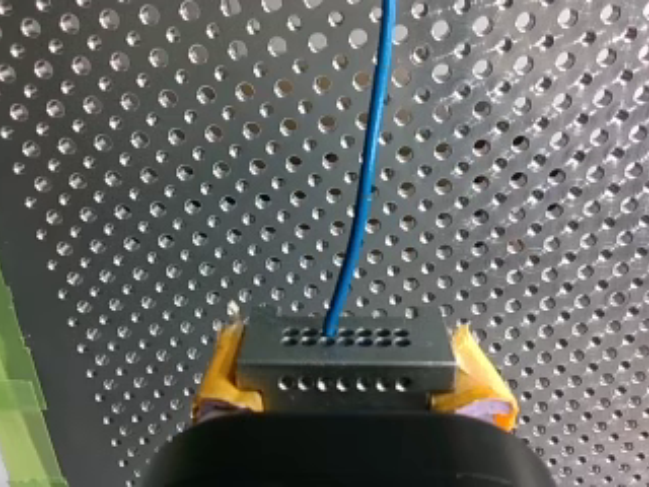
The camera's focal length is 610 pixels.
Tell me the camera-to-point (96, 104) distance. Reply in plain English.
That's 32.4 cm.

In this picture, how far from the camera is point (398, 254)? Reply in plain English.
35.3 cm, roughly.

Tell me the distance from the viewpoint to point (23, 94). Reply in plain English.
Depth: 32.2 cm.

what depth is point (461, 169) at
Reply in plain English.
I'd estimate 33.1 cm.

